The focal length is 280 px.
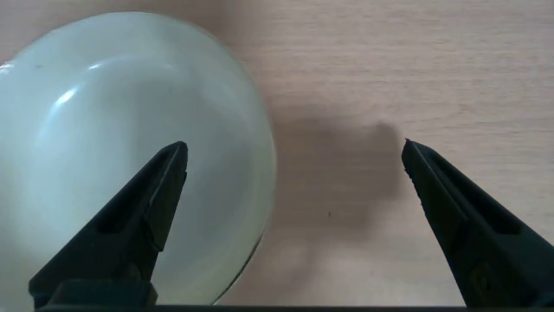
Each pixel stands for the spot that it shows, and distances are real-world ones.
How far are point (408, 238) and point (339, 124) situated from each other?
0.07m

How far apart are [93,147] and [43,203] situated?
4.1 centimetres

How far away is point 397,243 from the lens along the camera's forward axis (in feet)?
0.45

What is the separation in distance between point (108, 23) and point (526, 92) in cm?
22.1

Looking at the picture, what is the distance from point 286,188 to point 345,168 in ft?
0.11

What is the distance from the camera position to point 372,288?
0.14 metres

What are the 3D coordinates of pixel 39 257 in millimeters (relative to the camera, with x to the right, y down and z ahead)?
(-125, 54, 149)

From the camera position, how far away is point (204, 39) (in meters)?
0.14

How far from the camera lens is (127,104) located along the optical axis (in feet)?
0.53

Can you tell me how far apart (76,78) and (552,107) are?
0.25 metres

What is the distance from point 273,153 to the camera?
143mm

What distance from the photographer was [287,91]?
15.6 cm

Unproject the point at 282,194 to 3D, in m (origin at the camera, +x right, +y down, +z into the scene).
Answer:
(0.004, 0.020, 0.148)

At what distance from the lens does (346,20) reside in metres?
0.16

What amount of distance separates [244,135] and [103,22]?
97 mm

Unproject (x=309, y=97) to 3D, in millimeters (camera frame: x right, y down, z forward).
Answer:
(18, -31, 154)

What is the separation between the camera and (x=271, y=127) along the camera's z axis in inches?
5.64

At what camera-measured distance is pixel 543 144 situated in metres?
0.14
